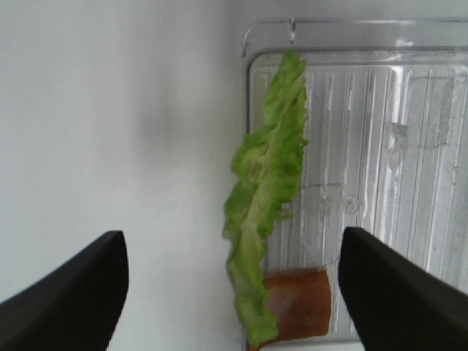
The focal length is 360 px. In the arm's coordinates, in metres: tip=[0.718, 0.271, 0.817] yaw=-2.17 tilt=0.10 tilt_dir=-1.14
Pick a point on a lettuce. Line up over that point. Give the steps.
Lettuce: at (267, 190)
Spot straight below the gripper: (221, 172)
Error right in the image: about 0.024 m
Error up in the image: about -0.004 m
Image right, in the arm's axes = (cos(yaw), sin(yaw)) = (cos(-2.17), sin(-2.17)) = (-0.564, -0.826)
Image up, in the arm's axes = (-sin(yaw), cos(yaw)) = (0.826, -0.564)
Move = error right * image right + error up * image up = 0.024 * (-0.564, -0.826) + (-0.004) * (0.826, -0.564) = (-0.017, -0.018) m
Target = tip + move = (0.718, 0.271) + (-0.017, -0.018) = (0.701, 0.253) m
Distance to move = sqrt((-0.017)^2 + (-0.018)^2) = 0.025 m
Lined up already (within 0.02 m)? 0.025 >= 0.02, so no
